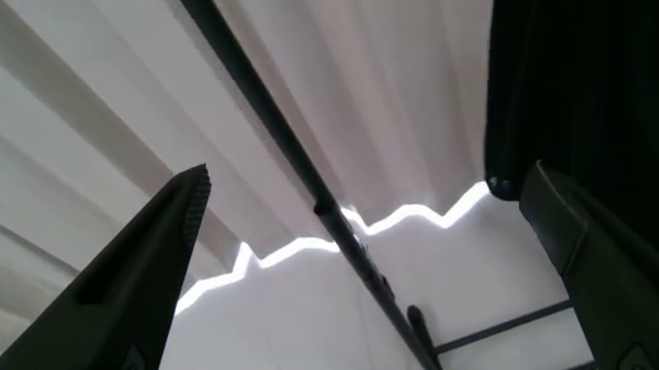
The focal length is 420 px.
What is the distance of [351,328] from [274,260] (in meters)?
0.340

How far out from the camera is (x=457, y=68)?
78.7 centimetres

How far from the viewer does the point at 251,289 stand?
1.268 metres

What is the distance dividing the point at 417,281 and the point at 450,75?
587 mm

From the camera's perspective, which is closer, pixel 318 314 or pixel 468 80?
pixel 468 80

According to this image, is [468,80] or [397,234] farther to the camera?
[397,234]

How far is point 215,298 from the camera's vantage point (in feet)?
4.280

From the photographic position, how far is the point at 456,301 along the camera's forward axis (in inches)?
42.28

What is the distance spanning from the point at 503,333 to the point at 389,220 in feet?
1.416

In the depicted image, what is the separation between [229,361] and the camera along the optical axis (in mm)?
1167

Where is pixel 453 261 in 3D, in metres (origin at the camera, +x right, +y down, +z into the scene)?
(0.343, 0.212, 1.137)

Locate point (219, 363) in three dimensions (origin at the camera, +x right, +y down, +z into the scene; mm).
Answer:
(-315, 512, 1176)

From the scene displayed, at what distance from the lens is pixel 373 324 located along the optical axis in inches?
42.88

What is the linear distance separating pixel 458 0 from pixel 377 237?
2.388 feet

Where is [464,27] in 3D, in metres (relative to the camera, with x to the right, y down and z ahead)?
(0.241, -0.280, 0.732)

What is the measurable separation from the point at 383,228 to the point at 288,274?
12.60 inches

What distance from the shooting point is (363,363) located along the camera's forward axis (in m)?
1.036

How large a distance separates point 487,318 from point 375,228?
397mm

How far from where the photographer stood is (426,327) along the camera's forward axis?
104.0cm

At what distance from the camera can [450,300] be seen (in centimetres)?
107.9
